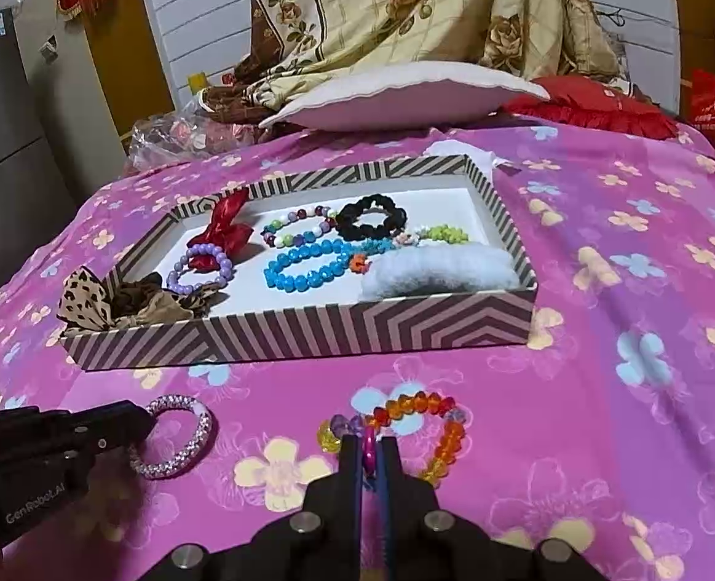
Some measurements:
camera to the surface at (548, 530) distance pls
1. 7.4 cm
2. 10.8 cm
2. 10.8 cm
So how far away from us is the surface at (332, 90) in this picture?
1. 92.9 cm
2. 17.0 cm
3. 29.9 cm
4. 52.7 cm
4. 52.7 cm
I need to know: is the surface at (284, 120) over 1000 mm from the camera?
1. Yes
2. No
2. No
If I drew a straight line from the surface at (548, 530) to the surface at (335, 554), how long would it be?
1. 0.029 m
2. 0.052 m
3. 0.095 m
3. 0.095 m
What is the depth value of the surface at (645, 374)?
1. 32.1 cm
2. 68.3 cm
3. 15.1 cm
3. 15.1 cm
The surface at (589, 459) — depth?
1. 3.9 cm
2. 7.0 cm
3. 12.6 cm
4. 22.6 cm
3. 12.6 cm
